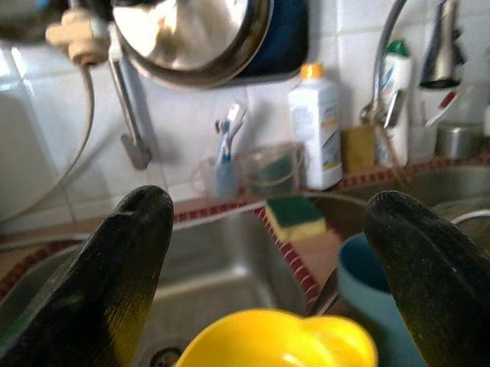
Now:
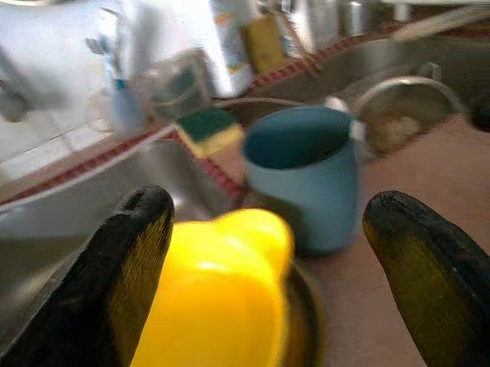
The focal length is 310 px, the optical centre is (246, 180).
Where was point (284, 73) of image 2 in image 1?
[373, 178]
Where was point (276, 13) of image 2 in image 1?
[376, 125]
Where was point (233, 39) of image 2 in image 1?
[332, 140]
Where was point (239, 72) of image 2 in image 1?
[331, 169]
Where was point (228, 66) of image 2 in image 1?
[323, 162]
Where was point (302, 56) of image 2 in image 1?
[392, 167]
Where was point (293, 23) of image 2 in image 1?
[390, 136]
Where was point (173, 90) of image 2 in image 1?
[269, 173]
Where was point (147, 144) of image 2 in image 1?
[234, 213]
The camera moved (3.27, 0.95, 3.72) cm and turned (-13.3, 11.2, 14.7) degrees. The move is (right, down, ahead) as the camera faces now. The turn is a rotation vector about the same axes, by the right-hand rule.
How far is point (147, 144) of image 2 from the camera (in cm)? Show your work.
In image 1: (234, 213)
Lens distortion: small
With the camera's turn undone = (234, 213) rotated by (13.3, -11.2, -14.7) degrees = (172, 151)
Disparity in x = 172 − 147 = 25 px
Pixels from centre = 172 − 246 = -74 px
Depth = (focal length × move right − pixels from centre × move ahead) ÷ disparity = (310 × 3.27 − (-74) × 3.72) ÷ 25 = (1013.7 − (-275.28)) ÷ 25 = 1288.98 ÷ 25 = 51.6 cm
